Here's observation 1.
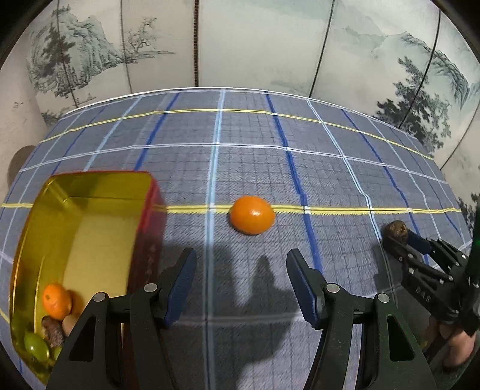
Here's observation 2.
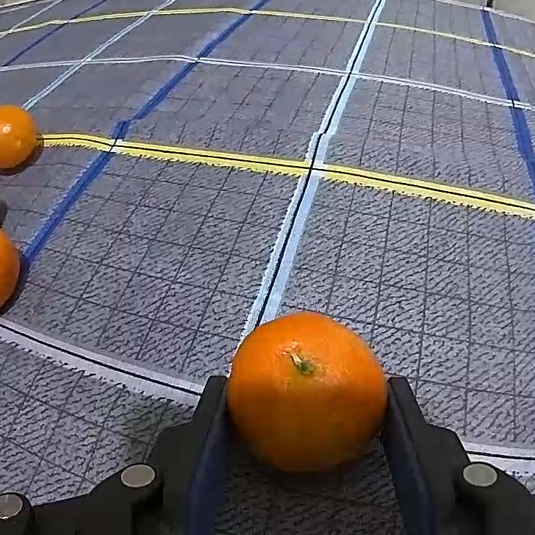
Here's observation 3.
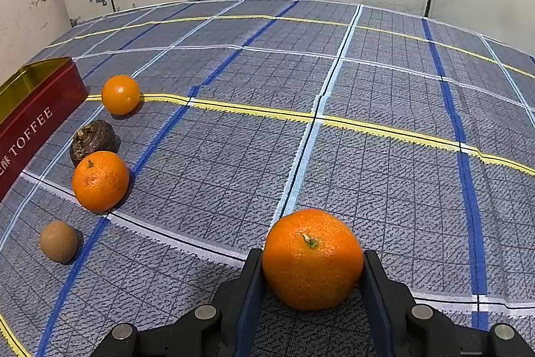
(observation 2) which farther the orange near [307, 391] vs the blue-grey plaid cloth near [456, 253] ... blue-grey plaid cloth
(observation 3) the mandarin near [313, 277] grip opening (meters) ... 0.040
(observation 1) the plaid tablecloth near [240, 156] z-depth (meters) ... 0.238
